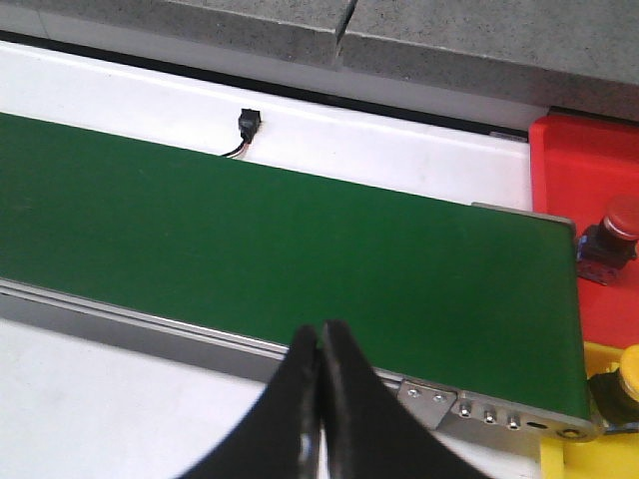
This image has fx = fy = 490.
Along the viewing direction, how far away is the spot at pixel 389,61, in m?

0.471m

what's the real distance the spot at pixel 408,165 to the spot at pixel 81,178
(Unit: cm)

29.4cm

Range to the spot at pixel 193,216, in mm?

356mm

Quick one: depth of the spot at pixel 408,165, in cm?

49.0cm

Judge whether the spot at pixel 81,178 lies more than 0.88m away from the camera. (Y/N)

N

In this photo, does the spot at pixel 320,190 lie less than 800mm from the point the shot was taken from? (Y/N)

Y

